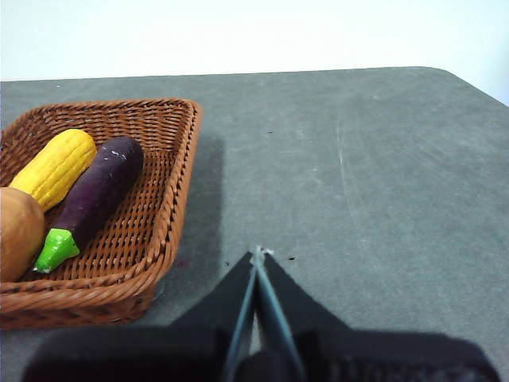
How wide is the purple eggplant located at (100,195), for grasping purposes? In centimetres, please. A rough figure will do. Tell me briefly.
Answer: Probably around 4 centimetres.
Estimate how far the yellow corn cob located at (55,165) lies from the purple eggplant located at (100,195) in the physical scene. In centimetres, please. A rough figure will do. Tell me briefly.
Answer: Roughly 6 centimetres in a straight line.
Is the purple eggplant located at (100,195) nearer the camera than the orange-brown potato located at (15,231), or is it the reverse? Tell me briefly.
Answer: The orange-brown potato.
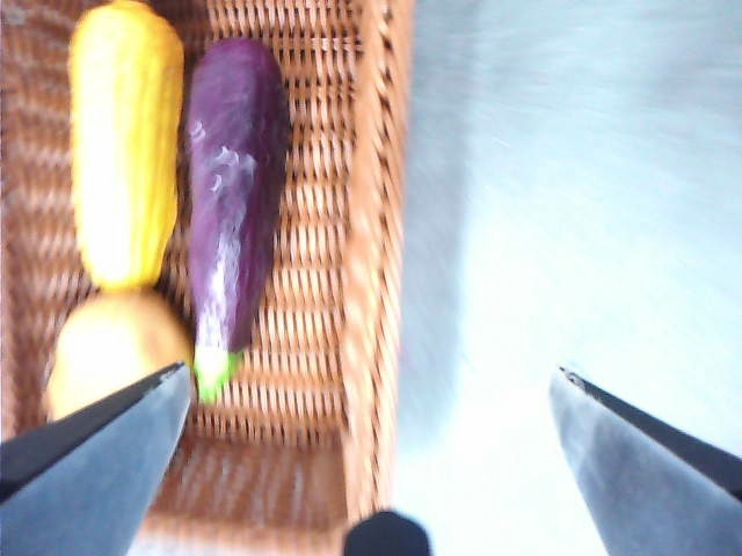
How wide is the eggplant located at (232,196), for grasping purposes? In centimetres, please. A rough figure will do. Tell me briefly.
Answer: Probably around 4 centimetres.
